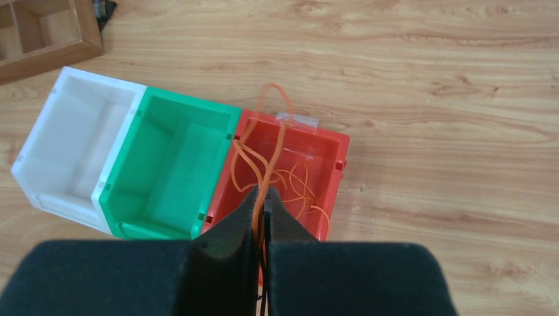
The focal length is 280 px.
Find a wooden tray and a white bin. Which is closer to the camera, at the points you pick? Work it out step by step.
Wooden tray: at (49, 29), depth ≈ 45.0 cm
White bin: at (64, 161), depth ≈ 38.0 cm
Depths: 38.0 < 45.0
Closer: white bin
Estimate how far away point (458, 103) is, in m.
0.370
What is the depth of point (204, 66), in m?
0.423
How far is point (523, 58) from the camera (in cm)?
37.4
